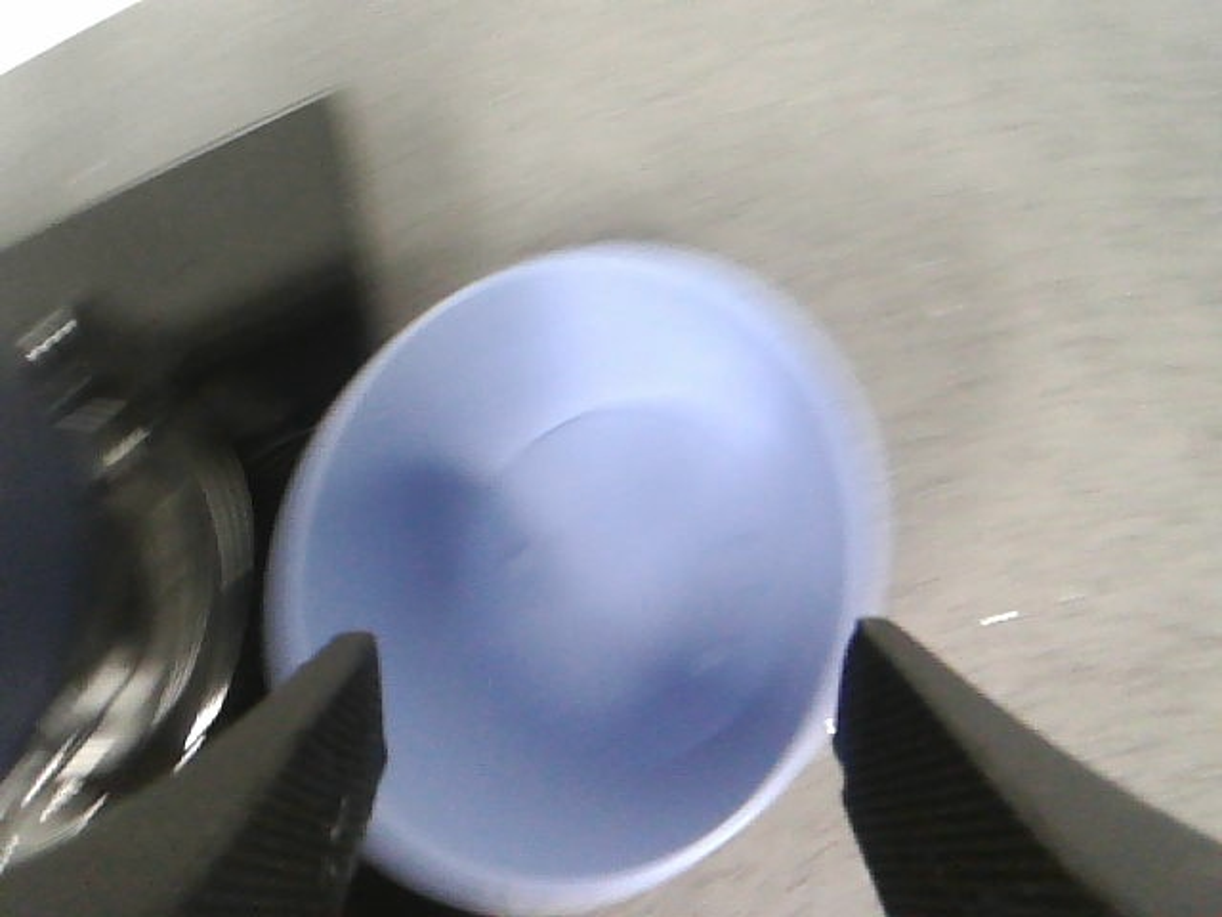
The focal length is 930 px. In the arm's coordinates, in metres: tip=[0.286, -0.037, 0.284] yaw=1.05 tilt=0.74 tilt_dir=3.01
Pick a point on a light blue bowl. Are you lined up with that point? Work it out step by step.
Light blue bowl: pixel (592, 501)
Where the gripper would land if lowered straight down: (779, 710)
Offset right in the picture ≈ -0.061 m
Offset up in the picture ≈ 0.066 m
Picture right, in the arm's axes = (cos(yaw), sin(yaw)) = (cos(1.05), sin(1.05)) = (0.498, 0.867)
Picture up, in the arm's axes = (-sin(yaw), cos(yaw)) = (-0.867, 0.498)
Move = offset right * picture right + offset up * picture up = -0.061 * (0.498, 0.867) + 0.066 * (-0.867, 0.498) = (-0.088, -0.020) m
Target = tip + move = (0.286, -0.037) + (-0.088, -0.020) = (0.198, -0.057) m
Distance to move = sqrt((-0.088)^2 + (-0.020)^2) = 0.090 m
Lined up (within 0.02 m)? 0.090 >= 0.02, so no
